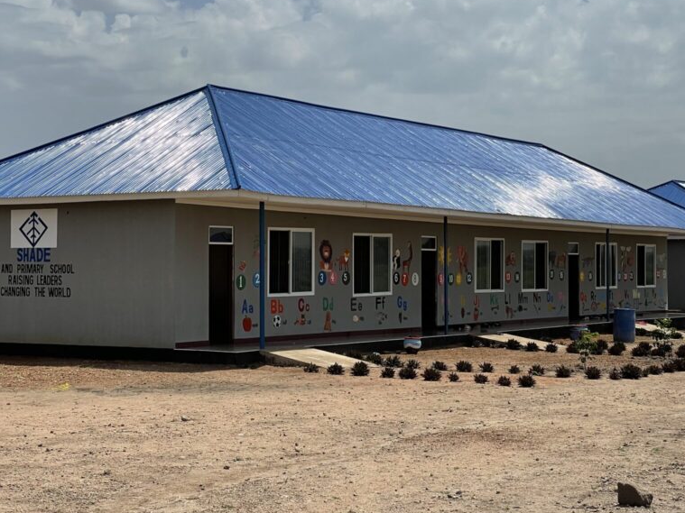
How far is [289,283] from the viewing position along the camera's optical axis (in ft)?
69.3

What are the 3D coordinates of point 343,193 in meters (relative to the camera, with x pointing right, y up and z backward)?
(0.02, 1.20, -20.35)

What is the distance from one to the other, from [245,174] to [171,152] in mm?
2224

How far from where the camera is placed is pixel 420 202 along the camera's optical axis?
22288 millimetres

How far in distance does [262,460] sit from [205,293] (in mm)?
10254

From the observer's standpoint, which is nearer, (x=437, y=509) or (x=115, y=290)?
(x=437, y=509)

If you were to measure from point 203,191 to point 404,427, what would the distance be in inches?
296

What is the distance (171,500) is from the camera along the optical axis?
25.9 feet

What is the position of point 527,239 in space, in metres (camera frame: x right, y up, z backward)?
(4.88, 0.45, -28.30)

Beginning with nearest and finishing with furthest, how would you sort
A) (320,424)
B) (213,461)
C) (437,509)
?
(437,509), (213,461), (320,424)

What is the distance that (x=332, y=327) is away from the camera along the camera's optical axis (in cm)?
2221

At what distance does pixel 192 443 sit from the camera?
10267mm

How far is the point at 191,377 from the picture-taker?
1646 centimetres

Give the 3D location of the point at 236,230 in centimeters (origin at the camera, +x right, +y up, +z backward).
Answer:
(-197, 49, -1998)

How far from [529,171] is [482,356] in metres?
10.7

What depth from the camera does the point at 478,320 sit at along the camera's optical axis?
26581 mm

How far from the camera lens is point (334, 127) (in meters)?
26.1

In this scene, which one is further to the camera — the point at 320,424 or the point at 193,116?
the point at 193,116

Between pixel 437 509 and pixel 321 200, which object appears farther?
pixel 321 200

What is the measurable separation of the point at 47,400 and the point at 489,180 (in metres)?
16.1

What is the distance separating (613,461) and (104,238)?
12.5 meters

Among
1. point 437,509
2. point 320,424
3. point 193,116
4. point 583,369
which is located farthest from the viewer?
point 193,116

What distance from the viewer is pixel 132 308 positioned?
1926 centimetres
